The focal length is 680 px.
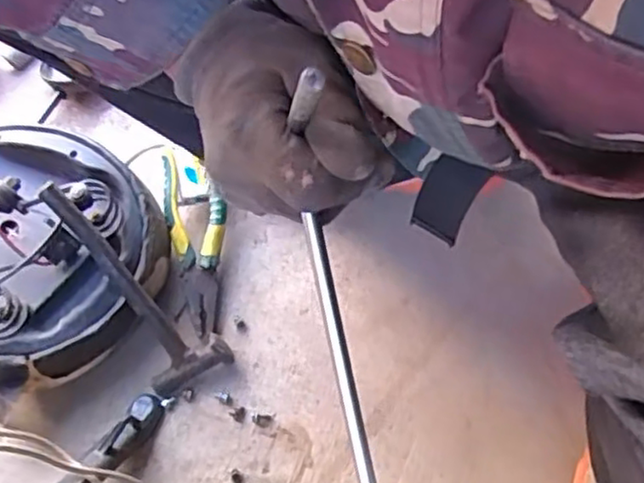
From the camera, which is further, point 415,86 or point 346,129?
point 346,129

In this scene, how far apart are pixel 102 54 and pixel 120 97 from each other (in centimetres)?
13.2

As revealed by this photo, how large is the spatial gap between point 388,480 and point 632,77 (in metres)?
0.468

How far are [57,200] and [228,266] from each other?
17.2cm

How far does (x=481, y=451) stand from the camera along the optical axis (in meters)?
0.569

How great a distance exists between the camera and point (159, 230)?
63.8 cm

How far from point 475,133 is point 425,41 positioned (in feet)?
0.178

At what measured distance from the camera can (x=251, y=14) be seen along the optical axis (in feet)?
1.115

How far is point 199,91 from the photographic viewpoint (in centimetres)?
34.8

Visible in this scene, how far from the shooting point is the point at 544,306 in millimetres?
620

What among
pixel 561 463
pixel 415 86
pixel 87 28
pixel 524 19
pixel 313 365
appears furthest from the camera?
pixel 313 365

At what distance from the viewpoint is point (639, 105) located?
172 millimetres

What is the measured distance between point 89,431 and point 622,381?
0.514 meters

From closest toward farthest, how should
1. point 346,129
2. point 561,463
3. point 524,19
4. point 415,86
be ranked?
point 524,19 < point 415,86 < point 346,129 < point 561,463

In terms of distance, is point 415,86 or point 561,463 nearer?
point 415,86

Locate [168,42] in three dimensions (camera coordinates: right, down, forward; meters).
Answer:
(-0.078, -0.101, 0.348)

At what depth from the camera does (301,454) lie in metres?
0.580

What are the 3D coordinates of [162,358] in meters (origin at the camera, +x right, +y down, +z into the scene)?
(-0.143, 0.105, 0.616)

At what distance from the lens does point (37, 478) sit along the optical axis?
1.945 ft

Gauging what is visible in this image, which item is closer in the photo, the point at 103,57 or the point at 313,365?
the point at 103,57

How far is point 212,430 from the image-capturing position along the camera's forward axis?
0.596m

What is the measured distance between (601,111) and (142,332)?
1.701 ft

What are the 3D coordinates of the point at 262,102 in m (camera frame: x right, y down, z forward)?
(-0.026, -0.062, 0.303)
